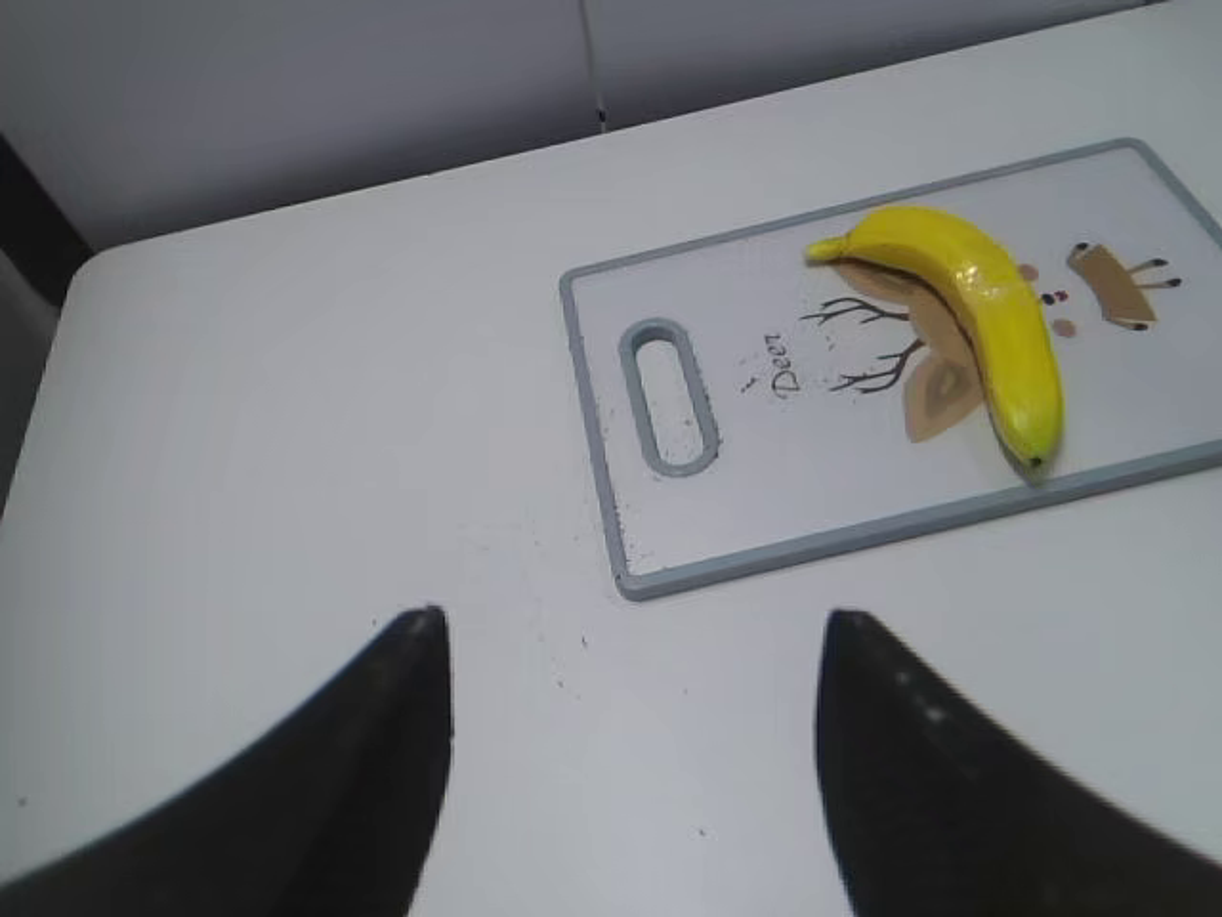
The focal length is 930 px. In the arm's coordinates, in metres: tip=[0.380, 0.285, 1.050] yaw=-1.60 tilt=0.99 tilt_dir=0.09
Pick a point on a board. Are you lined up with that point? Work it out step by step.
Board: at (783, 409)
Where the gripper would land if it went straight down: below the picture
Gap right in the picture ~ 0.035 m
Gap up in the picture ~ 0.254 m
Picture right, in the arm's axes = (cos(yaw), sin(yaw)) = (cos(-1.60), sin(-1.60)) = (-0.029, -1.000)
Picture up, in the arm's axes = (-sin(yaw), cos(yaw)) = (1.000, -0.029)
Move = gap right * picture right + gap up * picture up = 0.035 * (-0.029, -1.000) + 0.254 * (1.000, -0.029) = (0.253, -0.042) m
Goal = tip + move = (0.380, 0.285) + (0.253, -0.042) = (0.633, 0.243) m
Length of the move = sqrt(0.253**2 + (-0.042)**2) = 0.256 m
Lined up (within 0.02 m)? 0.256 >= 0.02, so no
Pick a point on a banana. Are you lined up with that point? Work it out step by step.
Banana: at (927, 243)
Where the gripper would land if it went straight down: below the picture
Gap right in the picture ~ 0.118 m
Gap up in the picture ~ 0.333 m
Picture right, in the arm's axes = (cos(yaw), sin(yaw)) = (cos(-1.60), sin(-1.60)) = (-0.029, -1.000)
Picture up, in the arm's axes = (-sin(yaw), cos(yaw)) = (1.000, -0.029)
Move = gap right * picture right + gap up * picture up = 0.118 * (-0.029, -1.000) + 0.333 * (1.000, -0.029) = (0.330, -0.128) m
Goal = tip + move = (0.380, 0.285) + (0.330, -0.128) = (0.710, 0.157) m
Length of the move = sqrt(0.330**2 + (-0.128)**2) = 0.354 m
Lined up (within 0.02 m)? 0.354 >= 0.02, so no
